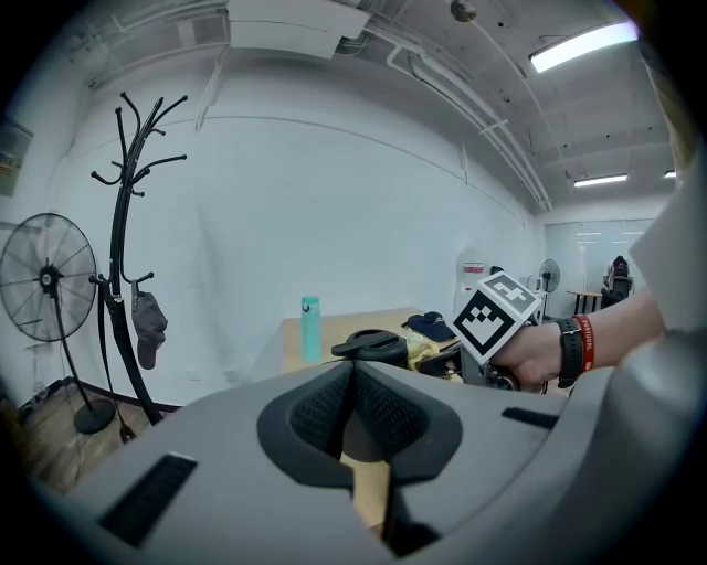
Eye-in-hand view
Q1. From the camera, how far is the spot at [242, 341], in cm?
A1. 94.3 centimetres

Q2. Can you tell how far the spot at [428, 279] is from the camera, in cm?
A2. 155.1 centimetres

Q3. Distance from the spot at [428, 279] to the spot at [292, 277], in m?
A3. 1.229 metres

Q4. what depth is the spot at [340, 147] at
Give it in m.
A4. 1.106 metres

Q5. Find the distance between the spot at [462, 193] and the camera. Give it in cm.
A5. 174.6 centimetres

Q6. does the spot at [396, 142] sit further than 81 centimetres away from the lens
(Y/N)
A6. Y

